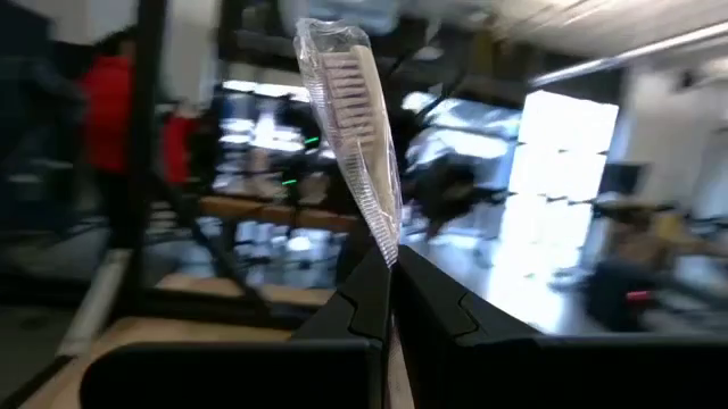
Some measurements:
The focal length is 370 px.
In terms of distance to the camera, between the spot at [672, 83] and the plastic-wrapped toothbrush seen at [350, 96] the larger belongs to the spot at [672, 83].
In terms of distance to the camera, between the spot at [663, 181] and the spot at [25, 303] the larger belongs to the spot at [663, 181].
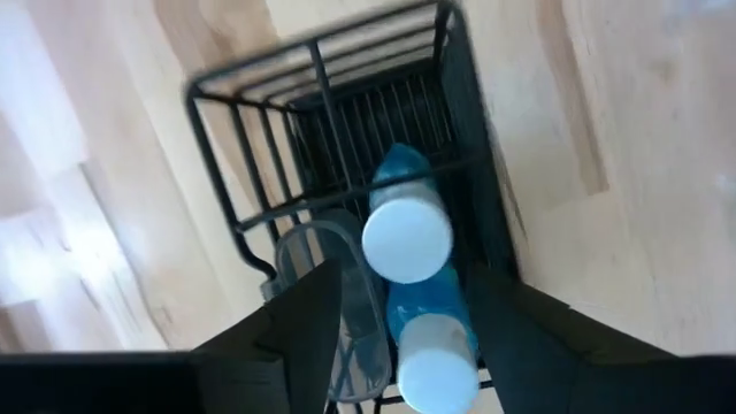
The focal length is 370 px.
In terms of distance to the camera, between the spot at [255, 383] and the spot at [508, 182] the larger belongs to the spot at [508, 182].
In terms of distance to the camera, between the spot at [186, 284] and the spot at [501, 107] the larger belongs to the spot at [186, 284].
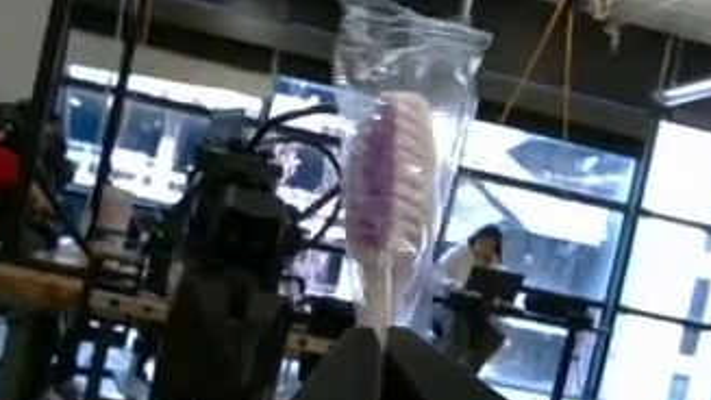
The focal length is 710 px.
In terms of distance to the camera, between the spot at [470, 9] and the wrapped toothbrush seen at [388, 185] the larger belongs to the spot at [470, 9].
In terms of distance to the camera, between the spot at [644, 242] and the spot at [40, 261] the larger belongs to the spot at [644, 242].
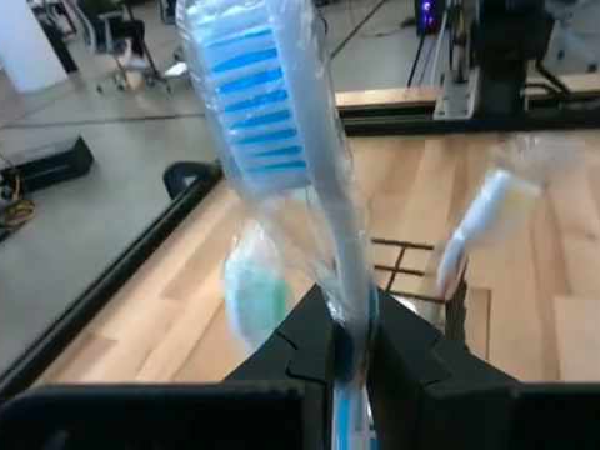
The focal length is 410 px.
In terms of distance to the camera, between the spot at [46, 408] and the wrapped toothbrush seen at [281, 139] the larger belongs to the wrapped toothbrush seen at [281, 139].
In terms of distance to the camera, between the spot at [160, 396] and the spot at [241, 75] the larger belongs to the spot at [241, 75].
